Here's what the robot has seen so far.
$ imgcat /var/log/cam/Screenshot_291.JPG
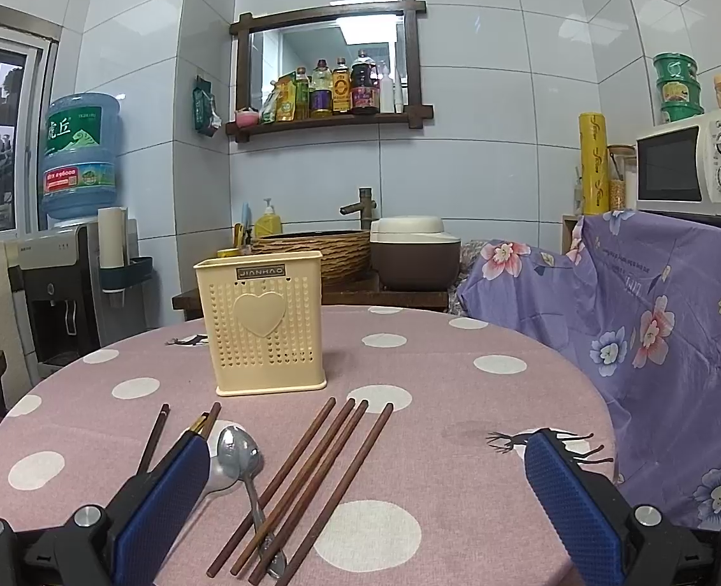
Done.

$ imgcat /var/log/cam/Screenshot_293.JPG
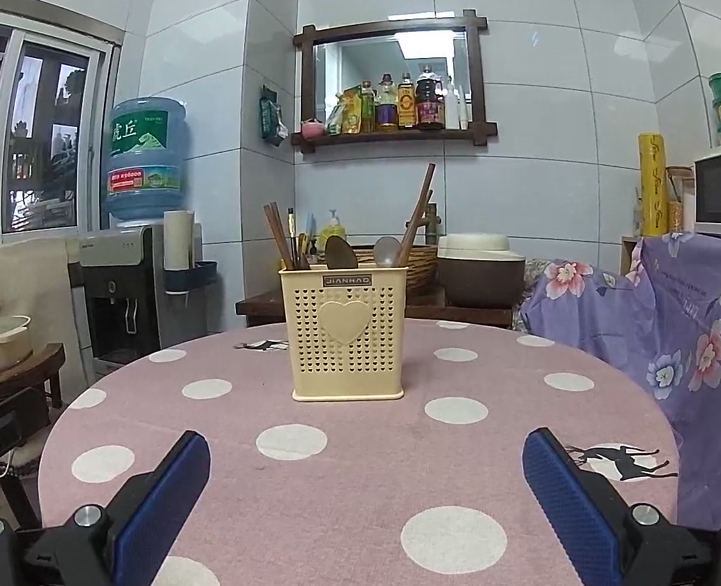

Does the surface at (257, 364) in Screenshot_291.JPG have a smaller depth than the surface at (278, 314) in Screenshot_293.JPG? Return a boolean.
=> True
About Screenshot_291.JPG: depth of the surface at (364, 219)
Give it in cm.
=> Approximately 134.6 centimetres
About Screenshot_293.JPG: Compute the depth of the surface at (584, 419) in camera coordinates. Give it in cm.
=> Approximately 36.0 centimetres
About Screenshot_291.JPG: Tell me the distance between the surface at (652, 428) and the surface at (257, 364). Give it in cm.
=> Approximately 74.6 centimetres
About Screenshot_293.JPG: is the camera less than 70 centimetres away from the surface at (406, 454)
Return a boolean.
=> True
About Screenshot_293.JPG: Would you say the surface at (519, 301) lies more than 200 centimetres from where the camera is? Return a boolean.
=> False
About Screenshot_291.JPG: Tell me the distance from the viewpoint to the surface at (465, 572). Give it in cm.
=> Approximately 17.9 centimetres
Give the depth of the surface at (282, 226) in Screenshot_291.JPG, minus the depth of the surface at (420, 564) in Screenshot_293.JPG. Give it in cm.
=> 126.2 centimetres
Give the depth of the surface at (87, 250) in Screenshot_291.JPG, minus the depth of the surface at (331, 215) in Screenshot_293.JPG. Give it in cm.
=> -62.8 centimetres
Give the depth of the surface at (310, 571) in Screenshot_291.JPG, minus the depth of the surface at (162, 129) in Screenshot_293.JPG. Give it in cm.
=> -82.0 centimetres
